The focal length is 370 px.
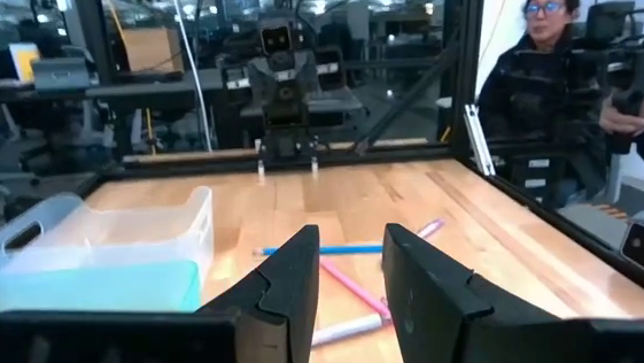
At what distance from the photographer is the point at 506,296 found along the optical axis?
64mm

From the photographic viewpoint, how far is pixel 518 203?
1.893 ft

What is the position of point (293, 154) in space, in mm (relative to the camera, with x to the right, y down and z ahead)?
(-58, -55, 751)

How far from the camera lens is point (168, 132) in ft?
8.415

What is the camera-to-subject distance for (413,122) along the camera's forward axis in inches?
31.63

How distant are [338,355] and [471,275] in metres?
0.262

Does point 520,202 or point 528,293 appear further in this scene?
point 520,202

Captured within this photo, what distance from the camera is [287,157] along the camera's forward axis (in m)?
0.751

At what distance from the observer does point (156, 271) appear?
321 mm

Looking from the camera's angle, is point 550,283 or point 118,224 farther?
point 118,224

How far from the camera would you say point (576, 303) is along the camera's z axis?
13.88 inches

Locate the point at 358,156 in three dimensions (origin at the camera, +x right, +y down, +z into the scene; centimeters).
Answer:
(7.4, -5.0, 75.8)

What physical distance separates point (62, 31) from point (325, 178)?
2963 mm

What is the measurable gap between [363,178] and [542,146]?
404 mm

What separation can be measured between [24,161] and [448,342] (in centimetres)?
408.6

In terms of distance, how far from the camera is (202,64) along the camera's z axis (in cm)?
108.5

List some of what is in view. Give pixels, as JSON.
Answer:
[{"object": "person", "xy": [545, 69]}]
